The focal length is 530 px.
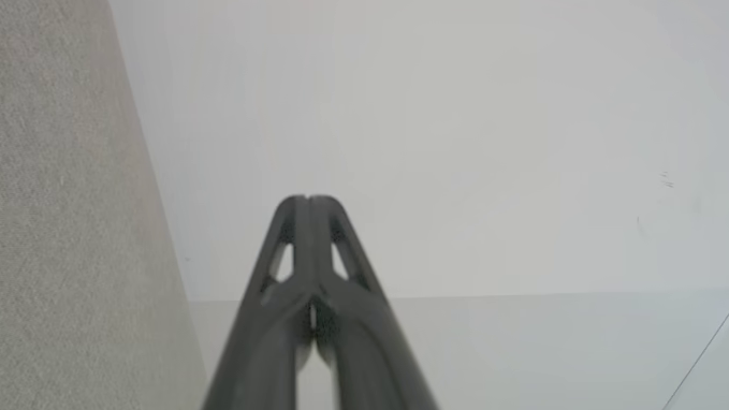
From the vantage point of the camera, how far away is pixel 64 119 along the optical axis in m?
0.27

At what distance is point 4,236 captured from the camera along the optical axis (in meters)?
0.22

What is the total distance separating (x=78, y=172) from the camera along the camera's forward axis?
291mm

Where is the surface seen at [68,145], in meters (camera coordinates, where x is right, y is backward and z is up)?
(-0.166, -0.277, 0.032)

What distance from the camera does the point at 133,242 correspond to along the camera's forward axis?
1.271ft

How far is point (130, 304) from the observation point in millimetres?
377

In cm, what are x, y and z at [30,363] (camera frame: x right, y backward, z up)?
(-15.8, -24.4, -7.6)

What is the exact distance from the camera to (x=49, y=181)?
0.845 feet

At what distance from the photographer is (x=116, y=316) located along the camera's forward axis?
351 millimetres

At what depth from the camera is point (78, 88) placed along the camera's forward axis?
29.0 cm

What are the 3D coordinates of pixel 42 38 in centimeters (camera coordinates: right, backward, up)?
(-16.8, -24.8, 8.6)

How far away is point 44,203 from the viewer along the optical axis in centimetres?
25.3

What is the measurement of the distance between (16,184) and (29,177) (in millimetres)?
12
